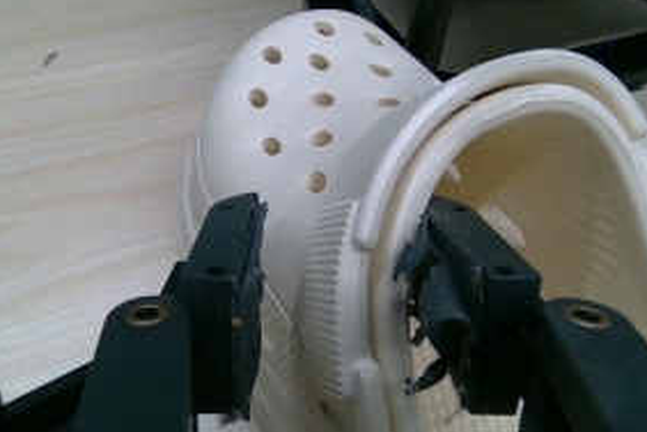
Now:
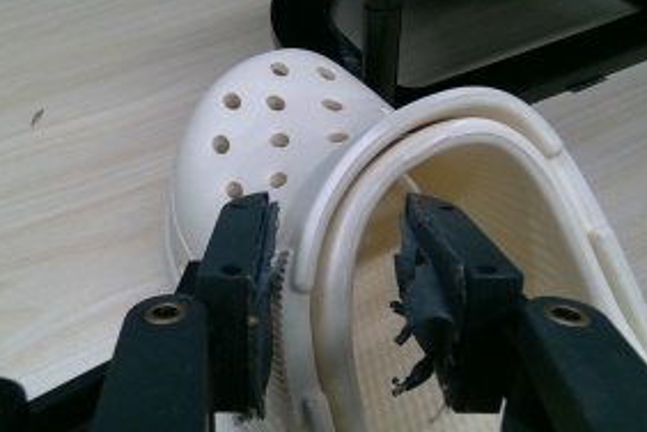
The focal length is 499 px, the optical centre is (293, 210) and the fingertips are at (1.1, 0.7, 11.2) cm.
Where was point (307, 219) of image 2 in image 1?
[375, 172]
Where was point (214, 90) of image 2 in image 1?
[253, 42]
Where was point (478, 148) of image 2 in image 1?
[558, 119]
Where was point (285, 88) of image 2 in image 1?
[330, 48]
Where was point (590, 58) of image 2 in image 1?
[630, 65]
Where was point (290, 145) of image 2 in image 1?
[335, 105]
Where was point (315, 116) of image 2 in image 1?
[362, 79]
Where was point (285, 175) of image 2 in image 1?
[330, 135]
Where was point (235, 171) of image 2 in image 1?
[273, 126]
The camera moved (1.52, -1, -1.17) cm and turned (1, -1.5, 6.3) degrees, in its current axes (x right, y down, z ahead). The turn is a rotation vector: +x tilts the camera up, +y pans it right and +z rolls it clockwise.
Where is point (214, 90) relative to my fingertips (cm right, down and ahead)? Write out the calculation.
Match in image 1: (253, 42)
Lens distortion: small
With the camera's turn undone = (253, 42) rotated by (-1, 1.5, -6.3) degrees = (249, 57)
Parallax in x = 249 − 214 = 35 px
Pixels from centre = 249 − 293 = -44 px
Depth = (focal length × move right − pixels from centre × move ahead) / parallax = (499 × 1.52 − (-44) × (-1.17)) / 35 = (758.48 − 51.48) / 35 = 707 / 35 = 20.2 cm
Right of the camera = (x − centre x) × depth / focal length = (214 − 293) × 20.2 / 499 = -3.2 cm
Down from the camera = (y − centre y) × depth / focal length = (90 − 210) × 20.2 / 499 = -4.9 cm
Offset = (right, down, depth) − fingertips = (-3.2, -4.9, 20.2) − (1.1, 0.7, 11.2) = (-4.3, -5.6, 9.0) cm
Between the fingers? no
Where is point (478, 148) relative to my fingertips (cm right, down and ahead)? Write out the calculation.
Match in image 1: (558, 119)
Lens distortion: small
With the camera's turn undone = (558, 119) rotated by (-1, 1.5, -6.3) degrees = (563, 97)
Parallax in x = 563 − 478 = 85 px
Pixels from centre = 563 − 293 = 270 px
Depth = (focal length × move right − pixels from centre × move ahead) / parallax = (499 × 1.52 − 270 × (-1.17)) / 85 = (758.48 − (-315.9)) / 85 = 1074.38 / 85 = 12.6 cm
Right of the camera = (x − centre x) × depth / focal length = (478 − 293) × 12.6 / 499 = 4.7 cm
Down from the camera = (y − centre y) × depth / focal length = (148 − 210) × 12.6 / 499 = -1.6 cm
Offset = (right, down, depth) − fingertips = (4.7, -1.6, 12.6) − (1.1, 0.7, 11.2) = (3.6, -2.3, 1.4) cm
Between the fingers? no
